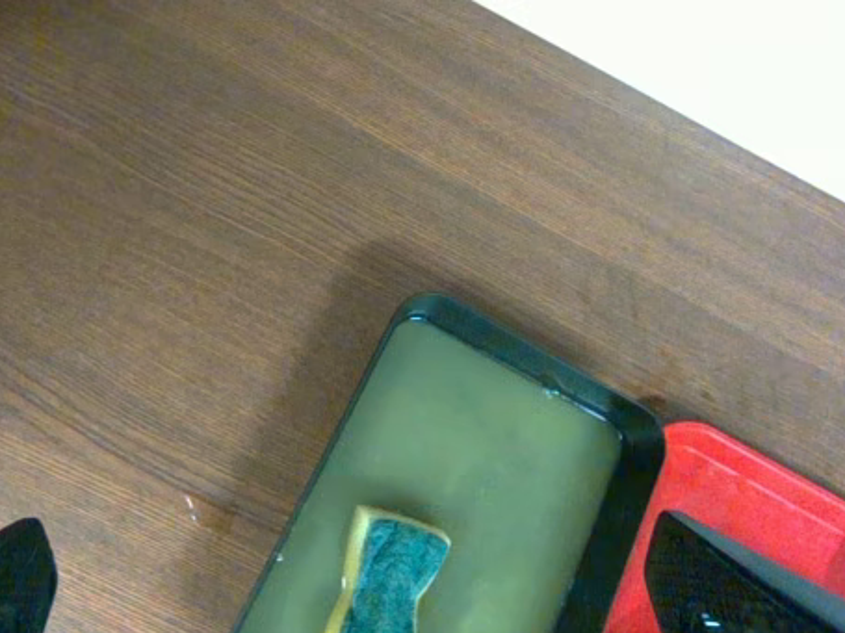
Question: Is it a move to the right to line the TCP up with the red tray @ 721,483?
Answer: Yes.

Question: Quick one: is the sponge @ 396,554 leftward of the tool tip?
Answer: No.

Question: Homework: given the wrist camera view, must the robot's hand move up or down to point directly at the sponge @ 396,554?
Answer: Down.

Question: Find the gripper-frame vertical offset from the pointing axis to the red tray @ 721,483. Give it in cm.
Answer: 19.9 centimetres down.

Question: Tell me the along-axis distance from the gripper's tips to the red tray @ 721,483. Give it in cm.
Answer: 25.3 centimetres.

